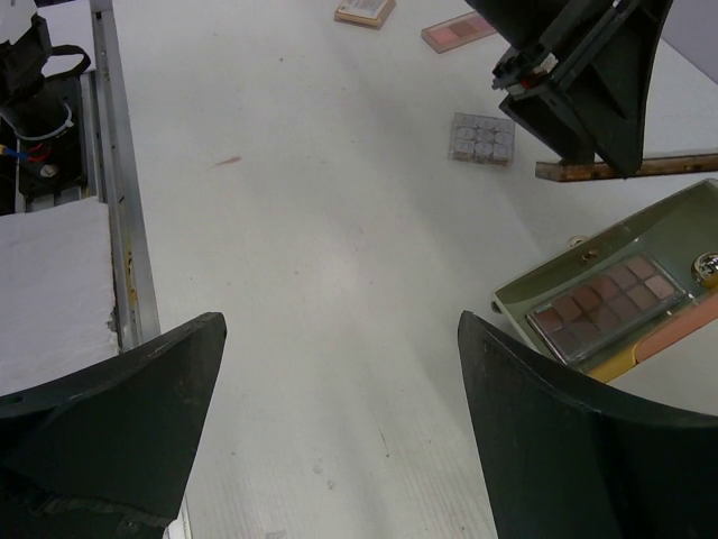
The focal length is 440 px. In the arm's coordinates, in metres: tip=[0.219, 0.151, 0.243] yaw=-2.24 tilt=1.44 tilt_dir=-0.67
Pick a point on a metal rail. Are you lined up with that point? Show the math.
Metal rail: at (118, 225)
Spot straight below the gripper: (352, 450)
Offset right in the picture: about -0.257 m
Offset up in the picture: about 0.228 m
Picture right, in the arm's axes = (cos(yaw), sin(yaw)) = (cos(-2.24), sin(-2.24)) = (-0.620, -0.784)
Picture up, in the arm's axes = (-sin(yaw), cos(yaw)) = (0.784, -0.620)
Move = offset right * picture right + offset up * picture up = -0.257 * (-0.620, -0.784) + 0.228 * (0.784, -0.620) = (0.338, 0.060) m
New position = tip + move = (0.219, 0.151) + (0.338, 0.060) = (0.557, 0.211) m
Distance to move = sqrt(0.338^2 + 0.060^2) = 0.343 m
Lined up (within 0.02 m)? 0.343 >= 0.02, so no
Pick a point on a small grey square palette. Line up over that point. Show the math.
Small grey square palette: at (482, 137)
Spot straight below the gripper: (352, 450)
Offset right in the picture: about 0.141 m
Offset up in the picture: about 0.328 m
Picture right, in the arm's axes = (cos(yaw), sin(yaw)) = (cos(-2.24), sin(-2.24)) = (-0.620, -0.784)
Picture up, in the arm's axes = (-sin(yaw), cos(yaw)) = (0.784, -0.620)
Move = offset right * picture right + offset up * picture up = 0.141 * (-0.620, -0.784) + 0.328 * (0.784, -0.620) = (0.170, -0.314) m
New position = tip + move = (0.219, 0.151) + (0.170, -0.314) = (0.389, -0.163) m
Distance to move = sqrt(0.170^2 + (-0.314)^2) = 0.357 m
Lined up already (within 0.02 m)? 0.357 >= 0.02, so no
